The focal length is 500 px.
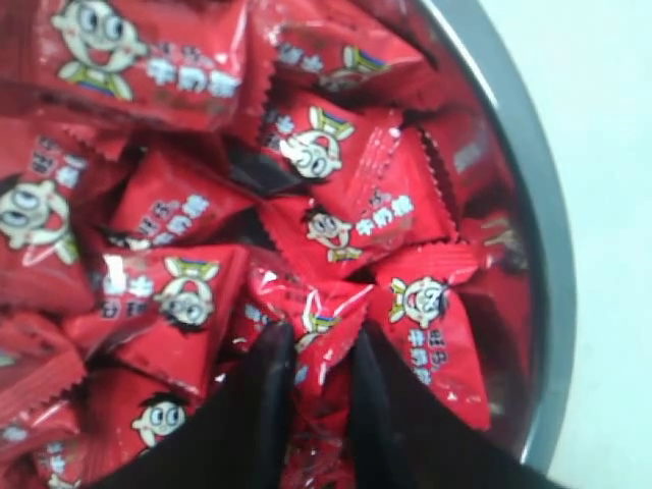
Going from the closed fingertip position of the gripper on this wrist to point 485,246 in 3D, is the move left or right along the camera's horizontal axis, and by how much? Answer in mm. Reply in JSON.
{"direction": "right", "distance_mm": 37}

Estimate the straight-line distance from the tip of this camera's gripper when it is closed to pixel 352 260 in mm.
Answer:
24

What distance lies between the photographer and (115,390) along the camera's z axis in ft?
0.357

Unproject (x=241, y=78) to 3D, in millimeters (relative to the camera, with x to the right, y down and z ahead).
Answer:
(-14, -24, 84)

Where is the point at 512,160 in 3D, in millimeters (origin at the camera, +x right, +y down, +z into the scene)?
(36, -12, 97)

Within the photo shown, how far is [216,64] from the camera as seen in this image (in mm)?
82

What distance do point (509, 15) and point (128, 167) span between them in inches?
3.88

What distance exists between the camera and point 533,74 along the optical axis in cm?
13.3

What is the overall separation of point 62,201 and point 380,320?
71 millimetres

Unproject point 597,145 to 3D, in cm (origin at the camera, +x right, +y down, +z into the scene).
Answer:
(7.6, -2.2, 14.2)

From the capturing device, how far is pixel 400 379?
0.291 feet

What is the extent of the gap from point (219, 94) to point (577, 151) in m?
0.105

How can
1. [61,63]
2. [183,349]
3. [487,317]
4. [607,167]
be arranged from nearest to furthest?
1. [61,63]
2. [183,349]
3. [487,317]
4. [607,167]

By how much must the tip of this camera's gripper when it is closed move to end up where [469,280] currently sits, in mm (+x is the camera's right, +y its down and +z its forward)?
(36, -18, 2)

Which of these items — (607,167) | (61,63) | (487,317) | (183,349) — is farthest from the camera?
(607,167)

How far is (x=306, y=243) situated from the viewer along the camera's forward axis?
0.400ft

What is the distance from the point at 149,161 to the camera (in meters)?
0.101

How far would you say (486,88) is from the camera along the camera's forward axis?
9.2 centimetres

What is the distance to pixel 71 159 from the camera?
88 millimetres

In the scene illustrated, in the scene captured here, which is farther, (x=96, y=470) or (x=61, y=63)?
(x=96, y=470)

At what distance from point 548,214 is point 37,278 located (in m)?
0.094

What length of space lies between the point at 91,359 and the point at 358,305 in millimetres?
55

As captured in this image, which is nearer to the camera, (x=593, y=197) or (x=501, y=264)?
(x=501, y=264)

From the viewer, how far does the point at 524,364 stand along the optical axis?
0.377 feet

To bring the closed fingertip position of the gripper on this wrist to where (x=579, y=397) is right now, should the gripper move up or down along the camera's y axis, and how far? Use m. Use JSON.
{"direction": "down", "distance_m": 0.025}

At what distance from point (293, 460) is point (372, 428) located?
29mm

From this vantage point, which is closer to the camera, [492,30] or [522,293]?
[492,30]
